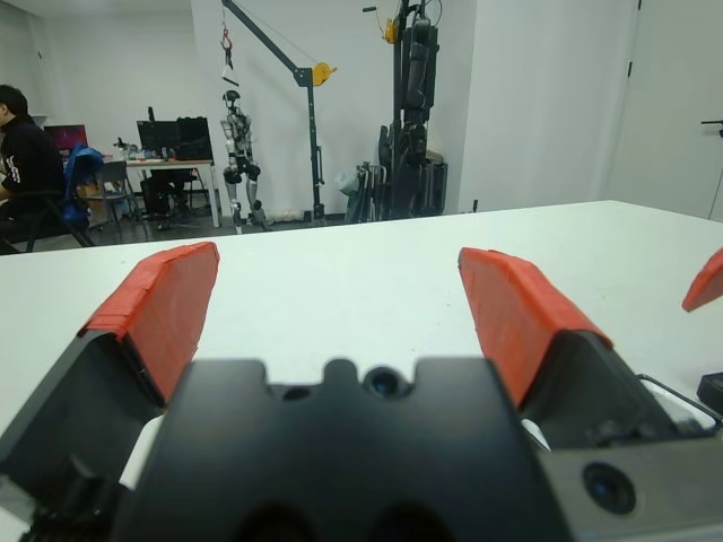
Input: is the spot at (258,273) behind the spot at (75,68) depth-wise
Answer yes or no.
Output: no
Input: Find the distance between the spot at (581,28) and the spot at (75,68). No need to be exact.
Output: Best guess: 445cm.
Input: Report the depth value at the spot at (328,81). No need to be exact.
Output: The depth is 310cm.
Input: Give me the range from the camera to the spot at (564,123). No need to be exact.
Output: About 288cm.
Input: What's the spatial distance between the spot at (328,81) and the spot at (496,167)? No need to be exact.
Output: Roughly 171cm.
